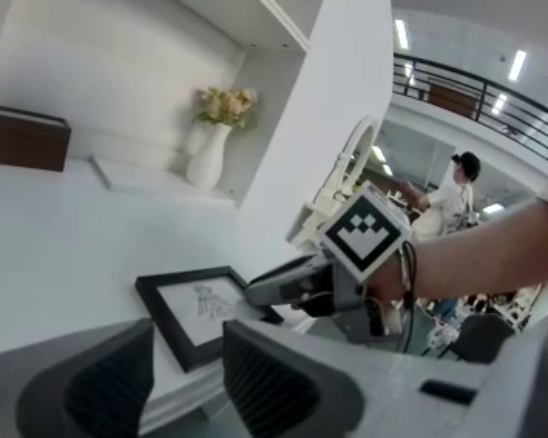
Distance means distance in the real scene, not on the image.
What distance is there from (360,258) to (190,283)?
189mm

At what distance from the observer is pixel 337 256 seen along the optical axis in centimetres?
23.0

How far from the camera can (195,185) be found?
657mm

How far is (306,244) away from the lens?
1831 mm

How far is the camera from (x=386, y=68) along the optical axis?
179.2cm

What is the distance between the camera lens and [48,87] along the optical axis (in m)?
0.315

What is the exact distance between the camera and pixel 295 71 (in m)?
0.623

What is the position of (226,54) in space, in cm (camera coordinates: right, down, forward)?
(-12.6, -54.3, 66.0)

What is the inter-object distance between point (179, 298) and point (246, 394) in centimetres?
16.6

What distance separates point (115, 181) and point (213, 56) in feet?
1.708

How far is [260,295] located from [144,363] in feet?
0.651

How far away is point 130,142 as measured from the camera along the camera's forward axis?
21.42 inches

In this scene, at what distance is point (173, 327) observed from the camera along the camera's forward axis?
194 mm

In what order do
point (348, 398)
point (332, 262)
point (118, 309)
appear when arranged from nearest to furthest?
point (348, 398)
point (118, 309)
point (332, 262)

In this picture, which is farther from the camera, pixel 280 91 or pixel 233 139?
pixel 233 139

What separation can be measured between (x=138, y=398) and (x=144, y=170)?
0.616 meters

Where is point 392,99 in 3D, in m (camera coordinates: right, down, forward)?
(2.195, -2.023, 3.898)

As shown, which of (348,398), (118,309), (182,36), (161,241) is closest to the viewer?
(348,398)

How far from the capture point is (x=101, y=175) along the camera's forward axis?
416 mm

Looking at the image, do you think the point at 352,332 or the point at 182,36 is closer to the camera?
the point at 352,332

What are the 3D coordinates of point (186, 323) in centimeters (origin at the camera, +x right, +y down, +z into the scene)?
(-8.1, 10.5, 20.8)

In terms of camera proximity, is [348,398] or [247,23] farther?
[247,23]

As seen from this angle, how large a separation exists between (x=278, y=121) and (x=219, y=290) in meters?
0.534
